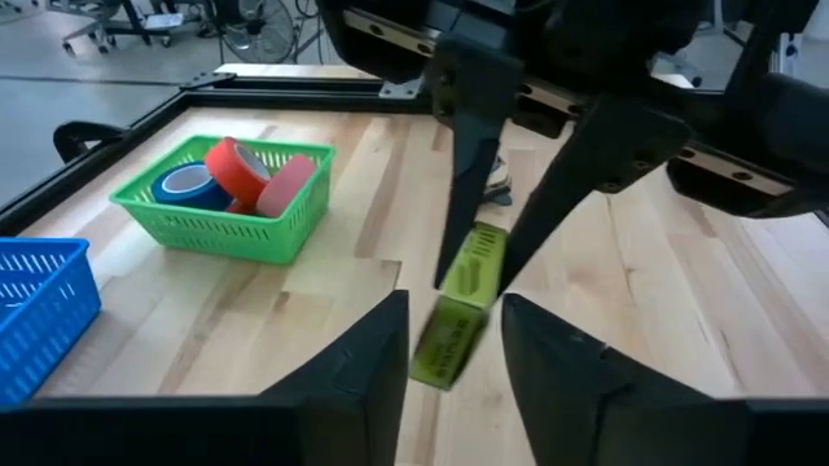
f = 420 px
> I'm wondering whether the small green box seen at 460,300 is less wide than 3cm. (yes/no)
Yes.
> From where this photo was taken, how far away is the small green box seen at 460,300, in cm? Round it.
10
